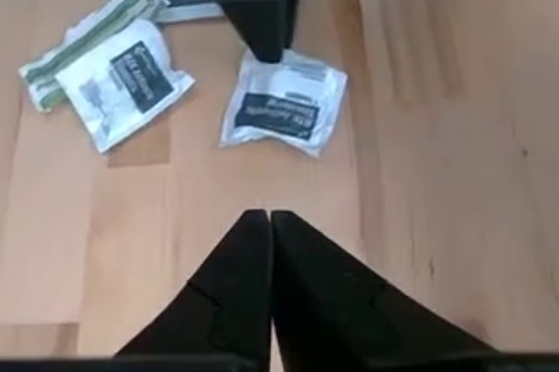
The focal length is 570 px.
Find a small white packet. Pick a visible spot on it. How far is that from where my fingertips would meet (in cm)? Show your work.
Where the fingertips would meet: at (277, 231), depth ≈ 10.9 cm
Small white packet: at (287, 96), depth ≈ 26.4 cm
Forward = object depth − fingertip depth = 26.4 − 10.9 = 15.5 cm
Right of the fingertips ≈ 2.0 cm
Down from the fingertips ≈ -3.5 cm
Straight-line distance = √(forward² + right² + down²) = √(15.5² + 2.0² + (-3.5)²) = 16.0 cm
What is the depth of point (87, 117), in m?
0.283
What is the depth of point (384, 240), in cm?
23.0
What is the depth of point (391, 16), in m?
0.271
